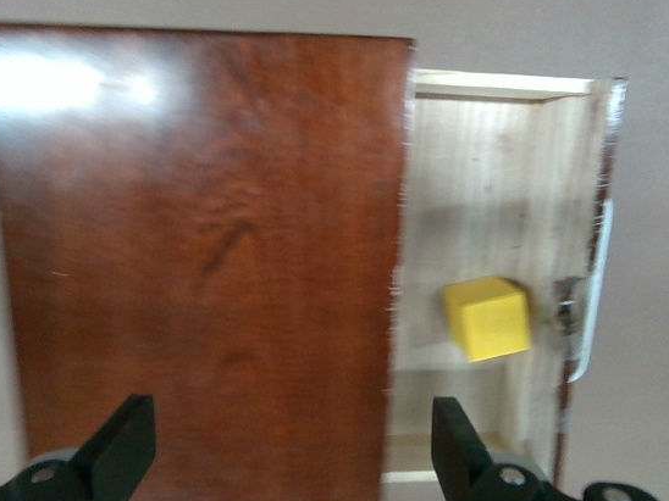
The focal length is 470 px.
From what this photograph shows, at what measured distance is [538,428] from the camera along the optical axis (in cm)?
40.0

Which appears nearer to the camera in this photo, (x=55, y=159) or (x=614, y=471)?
(x=55, y=159)

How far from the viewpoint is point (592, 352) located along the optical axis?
0.57 m

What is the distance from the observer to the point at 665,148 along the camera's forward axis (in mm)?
519

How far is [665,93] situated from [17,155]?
1.971 ft

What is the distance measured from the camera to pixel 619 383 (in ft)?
1.90

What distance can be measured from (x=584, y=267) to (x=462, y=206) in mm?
102

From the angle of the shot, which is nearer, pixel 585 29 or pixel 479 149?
pixel 479 149

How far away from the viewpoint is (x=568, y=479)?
605mm

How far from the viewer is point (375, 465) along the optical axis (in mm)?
342

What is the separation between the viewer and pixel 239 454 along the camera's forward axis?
334mm

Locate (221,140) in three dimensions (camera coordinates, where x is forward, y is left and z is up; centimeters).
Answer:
(28.5, 6.9, 6.7)

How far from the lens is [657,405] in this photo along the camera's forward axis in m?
0.59

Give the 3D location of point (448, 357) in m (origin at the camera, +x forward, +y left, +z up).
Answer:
(0.428, -0.102, -0.096)

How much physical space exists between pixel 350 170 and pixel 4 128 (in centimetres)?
21.1

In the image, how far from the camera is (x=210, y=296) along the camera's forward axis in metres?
0.31

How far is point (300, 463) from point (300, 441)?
0.02 meters

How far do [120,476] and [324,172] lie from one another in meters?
0.20

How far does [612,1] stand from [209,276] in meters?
0.49

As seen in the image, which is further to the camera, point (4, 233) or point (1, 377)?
point (1, 377)

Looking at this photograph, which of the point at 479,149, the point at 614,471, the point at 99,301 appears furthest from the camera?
the point at 614,471

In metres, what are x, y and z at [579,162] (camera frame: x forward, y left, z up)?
(0.349, -0.179, 0.065)

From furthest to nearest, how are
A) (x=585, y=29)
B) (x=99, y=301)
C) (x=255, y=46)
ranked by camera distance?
1. (x=585, y=29)
2. (x=99, y=301)
3. (x=255, y=46)
